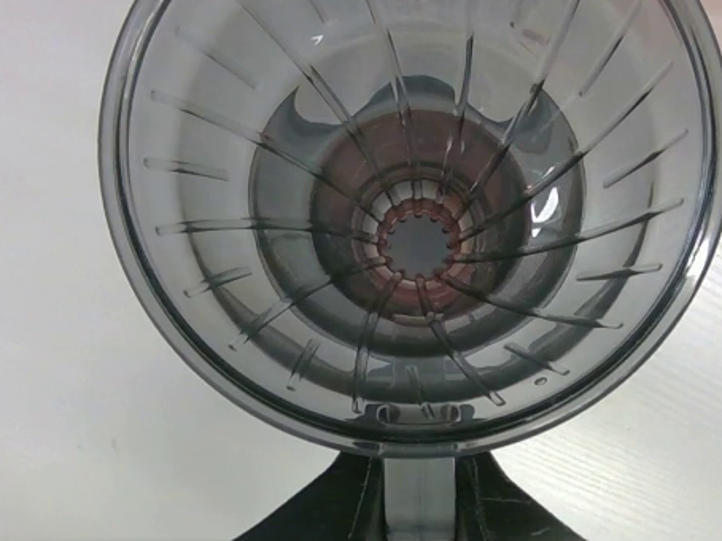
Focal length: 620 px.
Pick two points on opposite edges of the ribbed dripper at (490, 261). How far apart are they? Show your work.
Real size ~ 9.6 cm
Edge pixels: (121, 261), (710, 261)
Size in pixels = 710 - 121 = 589 px
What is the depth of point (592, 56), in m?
0.12
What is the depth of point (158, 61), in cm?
10.6
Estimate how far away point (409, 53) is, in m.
0.13
